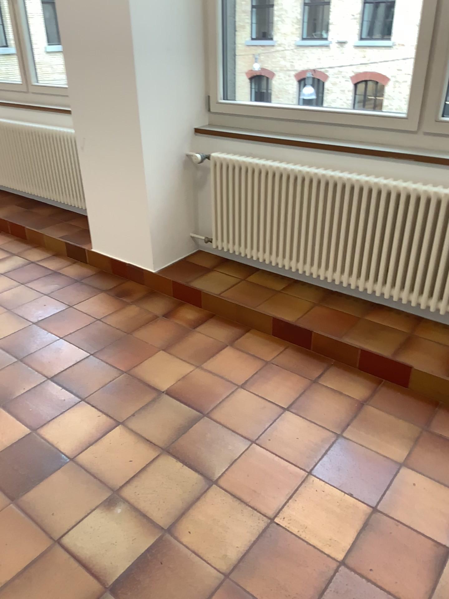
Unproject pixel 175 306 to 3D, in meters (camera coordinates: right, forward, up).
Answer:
(-0.29, 3.00, -0.08)

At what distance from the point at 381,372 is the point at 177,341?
104 centimetres

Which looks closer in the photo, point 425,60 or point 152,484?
point 152,484

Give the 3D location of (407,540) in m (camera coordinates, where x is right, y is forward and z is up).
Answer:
(0.59, 1.59, -0.79)

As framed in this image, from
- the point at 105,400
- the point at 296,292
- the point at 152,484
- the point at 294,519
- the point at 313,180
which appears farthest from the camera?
the point at 296,292

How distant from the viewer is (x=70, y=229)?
3900mm

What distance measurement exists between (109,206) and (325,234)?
141 centimetres

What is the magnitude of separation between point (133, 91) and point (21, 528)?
213cm

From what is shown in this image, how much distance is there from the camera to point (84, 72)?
2896 millimetres

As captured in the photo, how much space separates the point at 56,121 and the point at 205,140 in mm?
1670

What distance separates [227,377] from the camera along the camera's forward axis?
7.79 ft

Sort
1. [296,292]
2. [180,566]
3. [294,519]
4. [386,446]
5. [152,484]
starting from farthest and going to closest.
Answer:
[296,292] → [386,446] → [152,484] → [294,519] → [180,566]

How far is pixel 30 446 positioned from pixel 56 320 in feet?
3.32

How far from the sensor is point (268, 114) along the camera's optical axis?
2.88m

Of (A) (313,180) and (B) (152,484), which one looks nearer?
(B) (152,484)

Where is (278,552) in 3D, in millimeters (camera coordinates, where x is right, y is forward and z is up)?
(173, 1562, -817)

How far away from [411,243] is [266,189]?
0.85m

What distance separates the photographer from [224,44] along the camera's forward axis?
300cm

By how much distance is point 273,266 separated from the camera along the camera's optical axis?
2.99 m

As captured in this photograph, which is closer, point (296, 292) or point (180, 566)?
point (180, 566)

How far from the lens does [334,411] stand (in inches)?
84.4

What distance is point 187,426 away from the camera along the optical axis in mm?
2074

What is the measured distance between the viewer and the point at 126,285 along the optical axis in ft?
10.6
